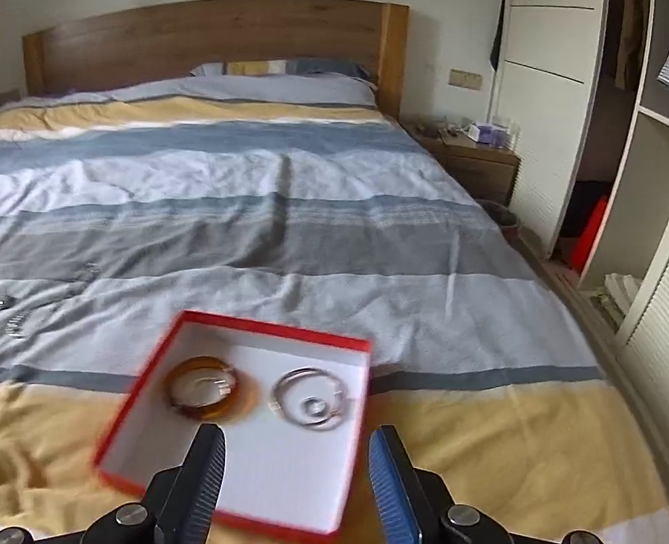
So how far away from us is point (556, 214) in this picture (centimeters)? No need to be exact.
Around 144 cm.
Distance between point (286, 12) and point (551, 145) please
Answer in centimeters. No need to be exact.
roughly 123 cm
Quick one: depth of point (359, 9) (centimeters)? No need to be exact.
Maybe 162 cm.
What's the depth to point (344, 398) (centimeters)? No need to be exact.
Close to 39 cm.
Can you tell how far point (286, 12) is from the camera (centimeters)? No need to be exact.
Estimated at 161 cm.
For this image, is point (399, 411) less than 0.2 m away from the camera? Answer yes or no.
no
